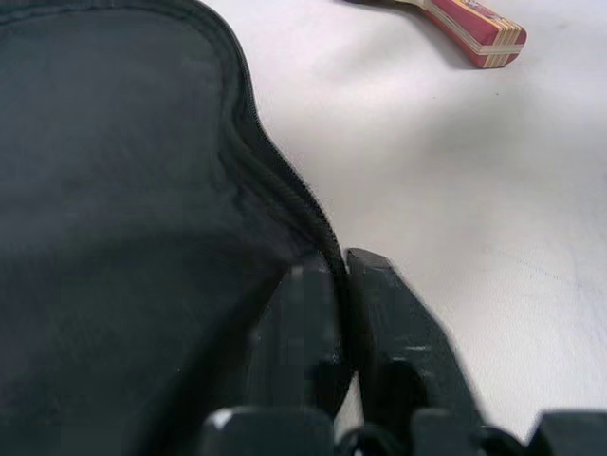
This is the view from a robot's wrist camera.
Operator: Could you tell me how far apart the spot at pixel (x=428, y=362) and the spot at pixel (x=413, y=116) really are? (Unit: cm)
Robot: 17.0 cm or so.
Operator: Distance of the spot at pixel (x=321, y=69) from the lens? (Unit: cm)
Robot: 22.6 cm.
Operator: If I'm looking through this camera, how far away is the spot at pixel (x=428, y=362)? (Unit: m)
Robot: The camera is 0.061 m from the spot at pixel (x=428, y=362).
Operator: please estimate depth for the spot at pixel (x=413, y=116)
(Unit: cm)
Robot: 20.3 cm or so.
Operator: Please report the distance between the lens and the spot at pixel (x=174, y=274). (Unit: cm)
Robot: Maybe 10.8 cm.
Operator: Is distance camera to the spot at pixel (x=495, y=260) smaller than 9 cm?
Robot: nope
